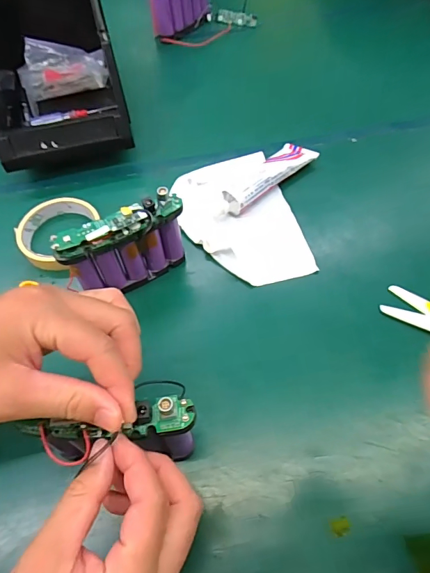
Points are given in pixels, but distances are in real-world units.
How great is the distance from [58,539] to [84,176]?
1.345 feet

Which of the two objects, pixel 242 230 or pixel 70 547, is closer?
pixel 70 547

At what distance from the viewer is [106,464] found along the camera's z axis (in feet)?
0.755

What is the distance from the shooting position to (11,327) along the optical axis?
0.688 ft

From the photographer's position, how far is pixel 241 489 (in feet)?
1.012

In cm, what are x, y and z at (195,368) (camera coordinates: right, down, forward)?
(-1.8, 7.3, 35.6)

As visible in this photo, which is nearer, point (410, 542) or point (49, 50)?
point (410, 542)

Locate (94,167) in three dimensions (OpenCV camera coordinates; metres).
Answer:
(-0.154, -0.151, 0.504)

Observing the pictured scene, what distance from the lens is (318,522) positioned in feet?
0.968

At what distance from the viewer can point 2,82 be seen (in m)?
0.573

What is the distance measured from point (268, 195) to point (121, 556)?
1.245 ft

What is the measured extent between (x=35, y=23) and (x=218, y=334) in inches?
20.83

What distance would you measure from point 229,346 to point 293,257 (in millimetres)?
122

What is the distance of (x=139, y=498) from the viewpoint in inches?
8.40

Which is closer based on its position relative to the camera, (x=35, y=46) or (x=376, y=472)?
(x=376, y=472)

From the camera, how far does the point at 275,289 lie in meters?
0.400

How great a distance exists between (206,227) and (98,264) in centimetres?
13.2

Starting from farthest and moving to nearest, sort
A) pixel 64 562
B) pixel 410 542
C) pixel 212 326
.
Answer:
1. pixel 212 326
2. pixel 410 542
3. pixel 64 562

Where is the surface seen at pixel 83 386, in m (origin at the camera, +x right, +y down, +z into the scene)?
(-0.075, 0.057, 0.225)

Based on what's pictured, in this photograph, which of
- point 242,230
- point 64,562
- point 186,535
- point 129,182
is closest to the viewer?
point 64,562

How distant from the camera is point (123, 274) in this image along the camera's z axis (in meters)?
0.392

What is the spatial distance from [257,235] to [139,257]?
0.440ft

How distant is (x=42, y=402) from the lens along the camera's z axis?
21.4cm
